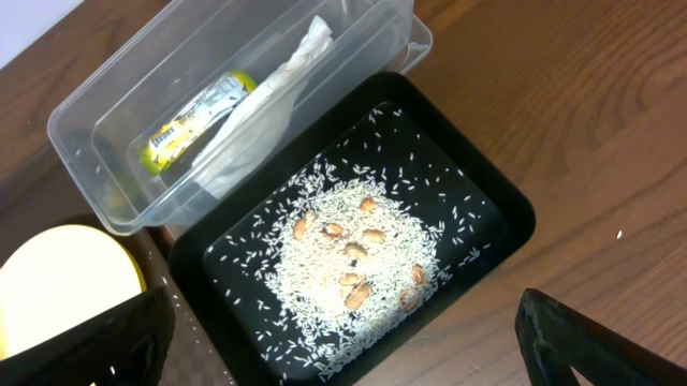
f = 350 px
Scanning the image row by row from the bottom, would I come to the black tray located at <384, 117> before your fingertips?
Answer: No.
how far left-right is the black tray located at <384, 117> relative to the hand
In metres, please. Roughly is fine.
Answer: Estimate: 0.04 m to the right.
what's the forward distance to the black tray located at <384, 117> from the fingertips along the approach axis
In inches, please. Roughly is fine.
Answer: Roughly 10 in.
